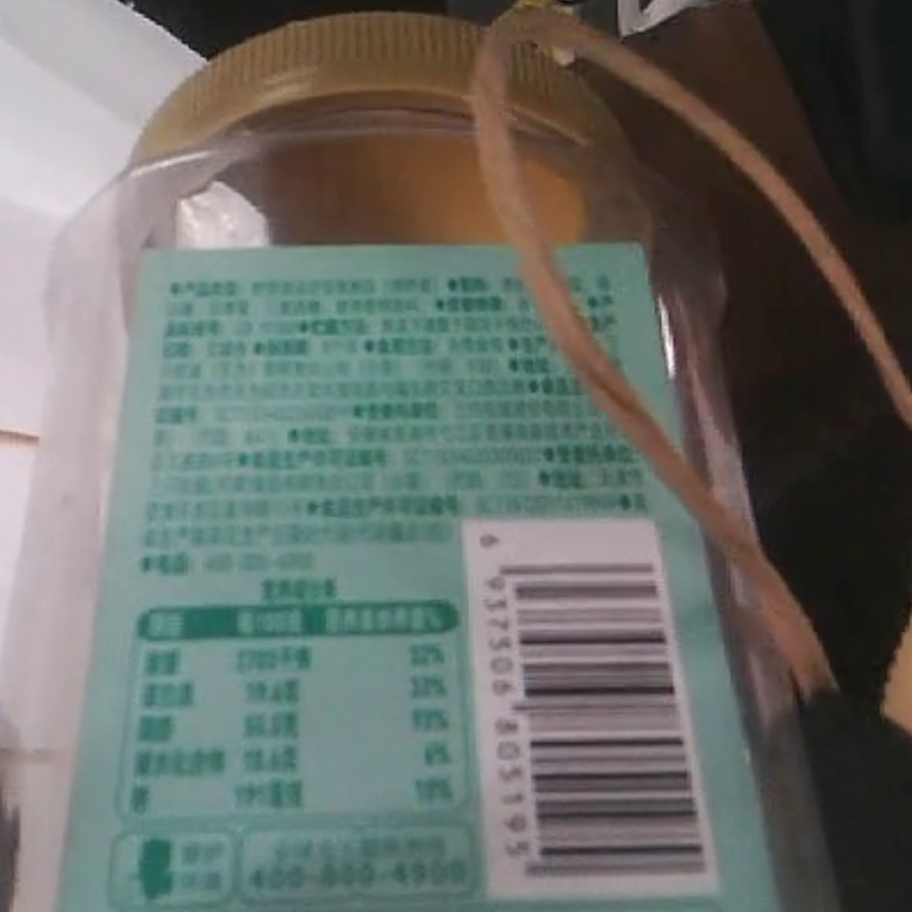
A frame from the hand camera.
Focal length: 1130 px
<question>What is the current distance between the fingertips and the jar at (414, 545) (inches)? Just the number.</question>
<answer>1.2</answer>
